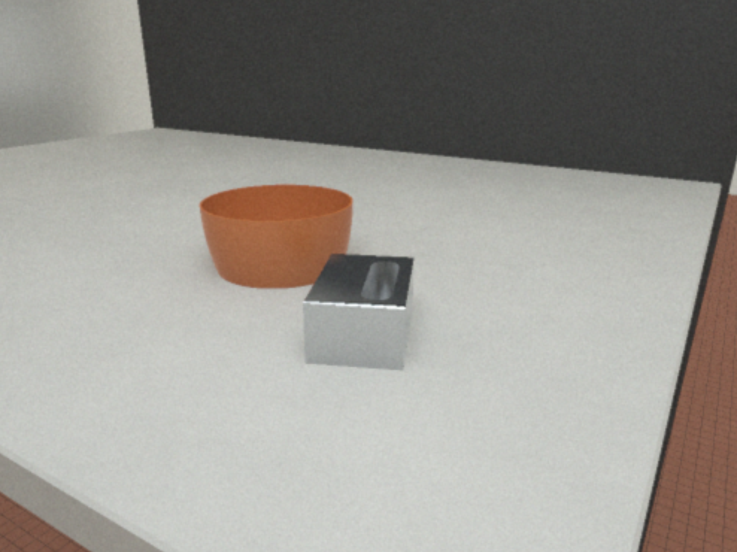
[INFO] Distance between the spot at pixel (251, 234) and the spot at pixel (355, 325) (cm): 12.8 cm
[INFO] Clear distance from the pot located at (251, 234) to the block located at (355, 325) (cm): 3.3 cm
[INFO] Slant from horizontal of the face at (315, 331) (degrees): 90°
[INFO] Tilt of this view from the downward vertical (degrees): 69°
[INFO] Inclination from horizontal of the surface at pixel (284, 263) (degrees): 79°
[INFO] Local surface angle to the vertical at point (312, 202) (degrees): 5°
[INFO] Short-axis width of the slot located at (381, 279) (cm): 1.7 cm
